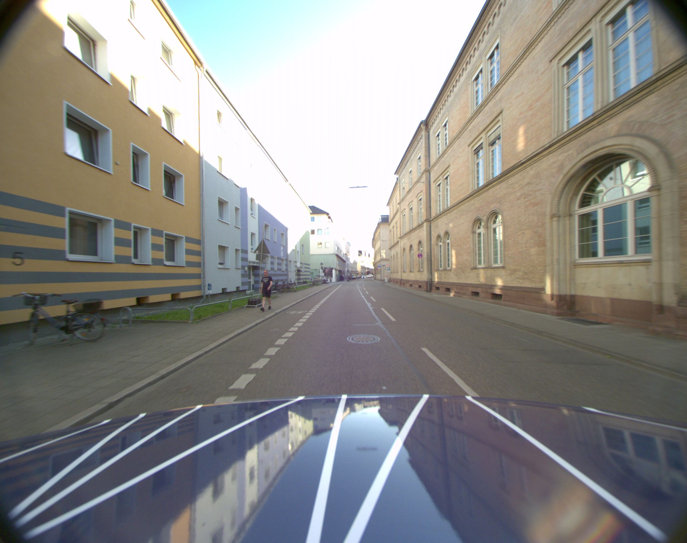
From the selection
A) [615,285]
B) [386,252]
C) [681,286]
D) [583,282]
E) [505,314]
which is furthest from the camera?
[386,252]

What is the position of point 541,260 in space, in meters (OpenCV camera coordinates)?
(7.16, -0.50, 8.79)

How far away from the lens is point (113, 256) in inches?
297

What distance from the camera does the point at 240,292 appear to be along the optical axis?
16.6 metres

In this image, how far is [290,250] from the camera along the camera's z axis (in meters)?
28.6

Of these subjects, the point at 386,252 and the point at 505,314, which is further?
the point at 386,252

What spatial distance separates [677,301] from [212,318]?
1247cm

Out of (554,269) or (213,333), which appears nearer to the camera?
(213,333)

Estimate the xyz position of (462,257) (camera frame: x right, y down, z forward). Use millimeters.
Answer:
(7178, -1040, 14760)

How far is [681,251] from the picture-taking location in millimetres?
5128

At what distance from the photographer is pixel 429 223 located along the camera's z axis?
1984 centimetres

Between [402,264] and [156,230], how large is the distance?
2402cm

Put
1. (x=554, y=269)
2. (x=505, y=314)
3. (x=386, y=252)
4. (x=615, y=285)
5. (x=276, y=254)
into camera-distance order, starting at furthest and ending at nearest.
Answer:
(x=386, y=252), (x=276, y=254), (x=505, y=314), (x=554, y=269), (x=615, y=285)

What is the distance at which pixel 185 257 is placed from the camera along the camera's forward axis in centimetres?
1097

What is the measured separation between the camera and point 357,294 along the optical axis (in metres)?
18.2

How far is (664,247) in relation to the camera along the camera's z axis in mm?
5334

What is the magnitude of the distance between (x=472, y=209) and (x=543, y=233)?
5.18m

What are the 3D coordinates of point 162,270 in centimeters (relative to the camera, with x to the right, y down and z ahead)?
(-724, -15, 959)

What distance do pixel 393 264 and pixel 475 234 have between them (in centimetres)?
2443

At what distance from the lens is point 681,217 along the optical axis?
201 inches

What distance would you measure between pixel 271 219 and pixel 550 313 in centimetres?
2067

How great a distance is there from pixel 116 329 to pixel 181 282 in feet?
12.1

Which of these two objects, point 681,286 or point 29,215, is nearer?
point 681,286
